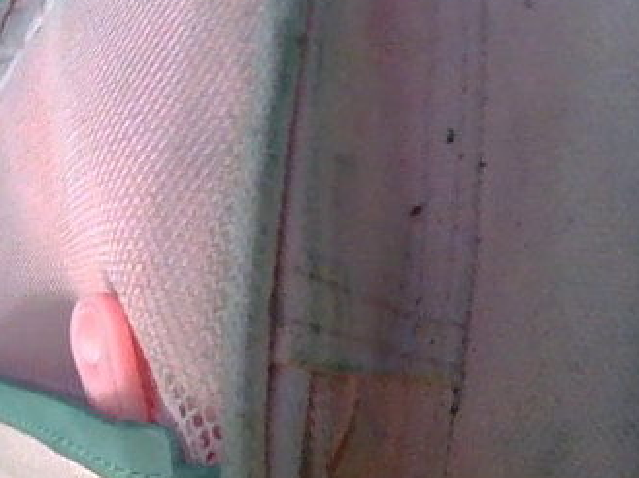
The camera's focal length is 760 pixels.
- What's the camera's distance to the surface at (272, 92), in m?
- I'd say 0.09 meters.
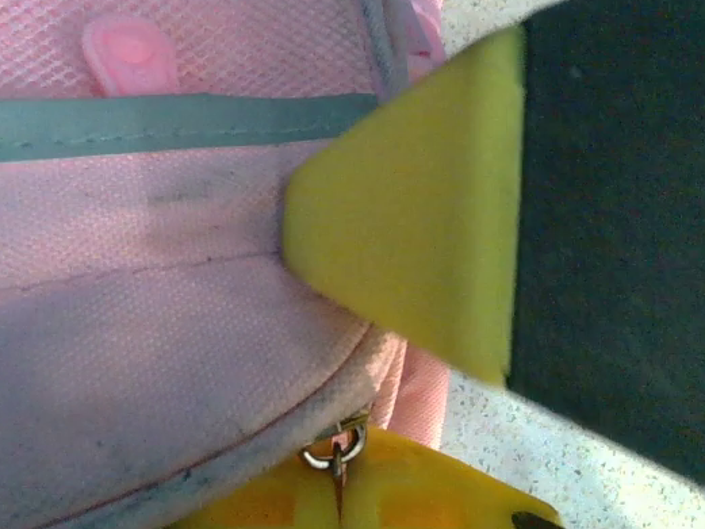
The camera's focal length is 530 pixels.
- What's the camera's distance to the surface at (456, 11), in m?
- I'd say 0.29 meters.
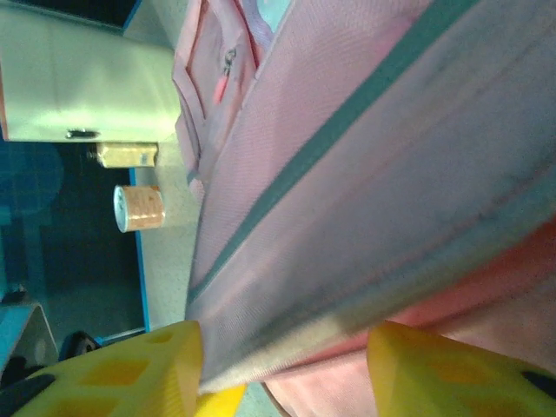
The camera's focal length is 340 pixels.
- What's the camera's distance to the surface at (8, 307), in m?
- I'd say 0.14 meters.
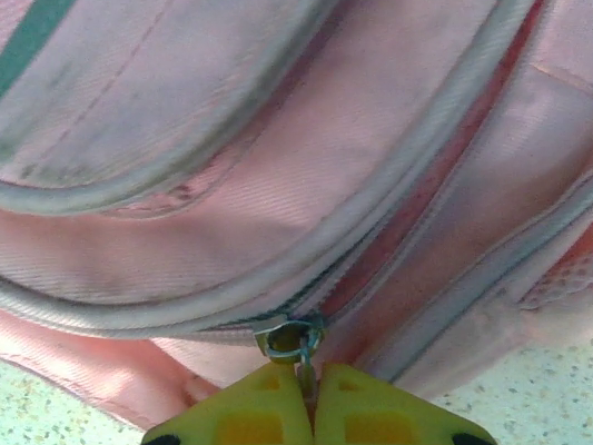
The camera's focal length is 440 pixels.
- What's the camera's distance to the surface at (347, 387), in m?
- I'd say 0.08 meters.
